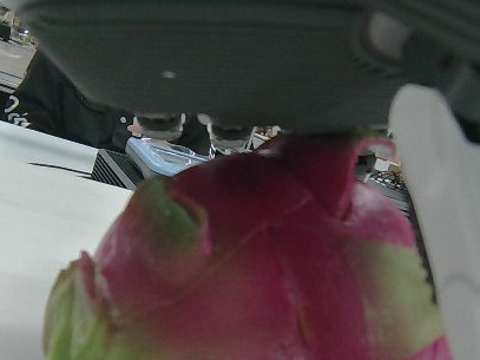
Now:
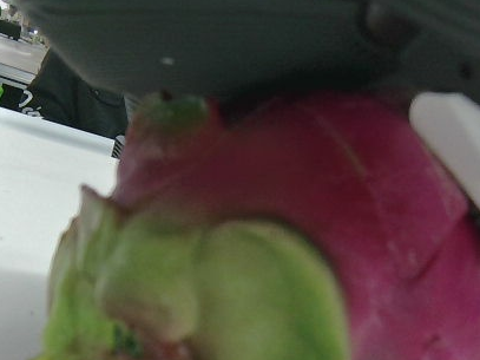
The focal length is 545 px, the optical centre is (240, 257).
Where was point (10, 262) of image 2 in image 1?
out of view
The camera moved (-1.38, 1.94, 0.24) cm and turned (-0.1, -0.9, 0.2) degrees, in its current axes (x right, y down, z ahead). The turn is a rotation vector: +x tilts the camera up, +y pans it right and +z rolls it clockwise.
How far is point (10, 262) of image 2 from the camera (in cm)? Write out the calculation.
Match in image 1: out of view, so can't triangulate
Estimated depth ≈ 21.4 cm
